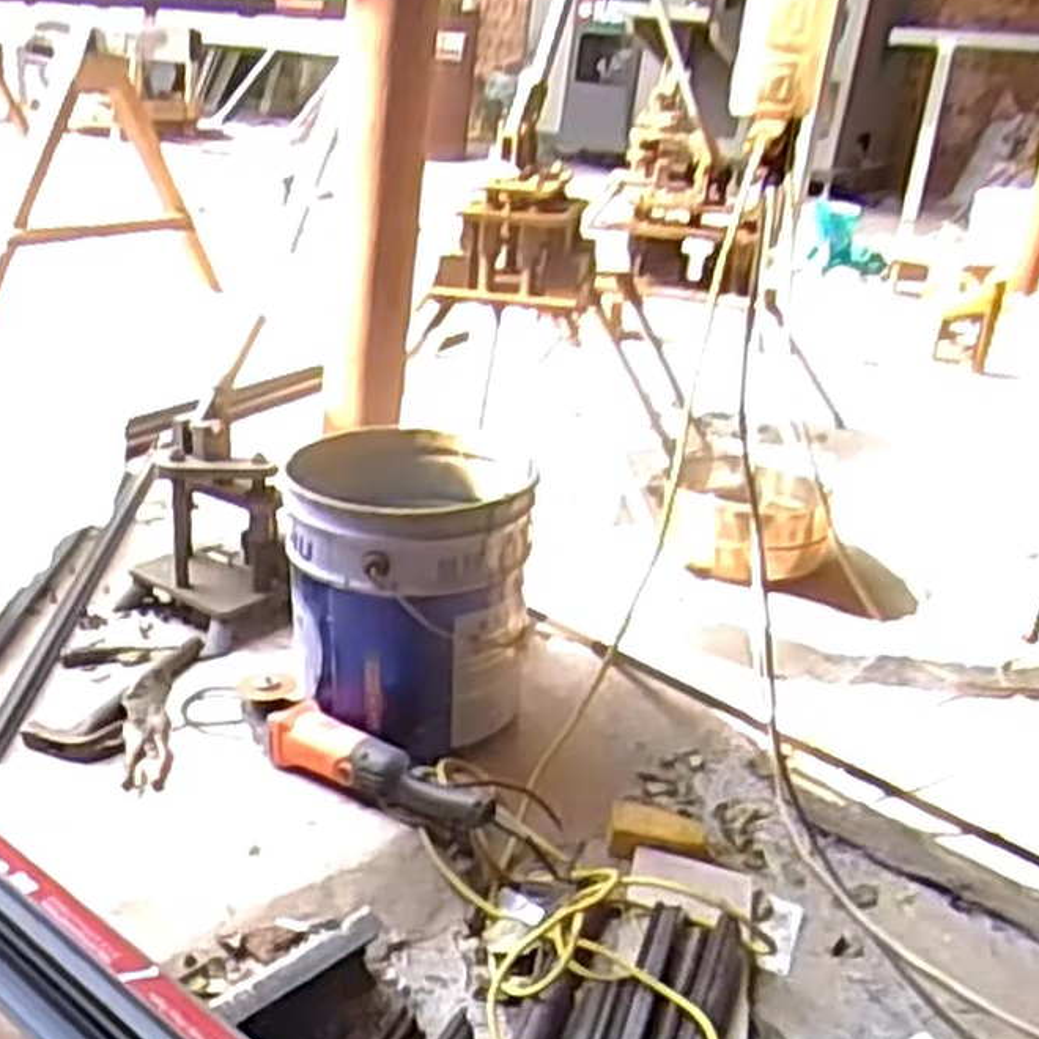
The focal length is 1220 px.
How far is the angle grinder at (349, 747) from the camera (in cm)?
132.1
